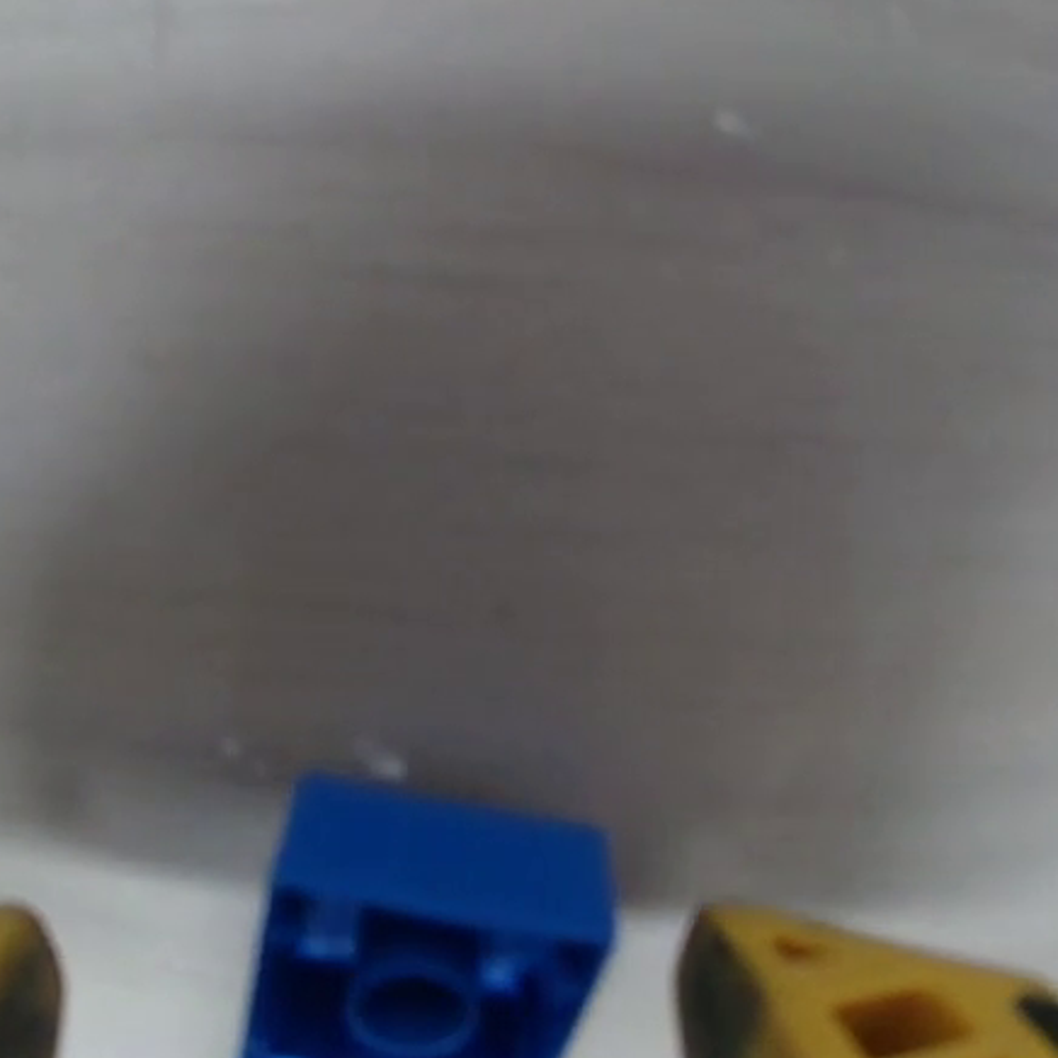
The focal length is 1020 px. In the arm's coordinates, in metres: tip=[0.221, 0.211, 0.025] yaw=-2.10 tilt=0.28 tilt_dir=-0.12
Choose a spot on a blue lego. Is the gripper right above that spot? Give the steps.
Blue lego: pixel (438, 933)
Going straight down, the gripper lands at: (404, 967)
Offset right in the picture: about 0.003 m
Offset up in the picture: about 0.006 m
Picture right, in the arm's axes = (cos(yaw), sin(yaw)) = (cos(-2.10), sin(-2.10)) = (-0.505, -0.863)
Picture up, in the arm's axes = (-sin(yaw), cos(yaw)) = (0.863, -0.505)
Move = offset right * picture right + offset up * picture up = 0.003 * (-0.505, -0.863) + 0.006 * (0.863, -0.505) = (0.004, -0.006) m
New position = tip + move = (0.221, 0.211) + (0.004, -0.006) = (0.225, 0.205) m
Length of the move = sqrt(0.004^2 + (-0.006)^2) = 0.007 m
Lined up (within 0.02 m)? 0.007 < 0.02, so yes
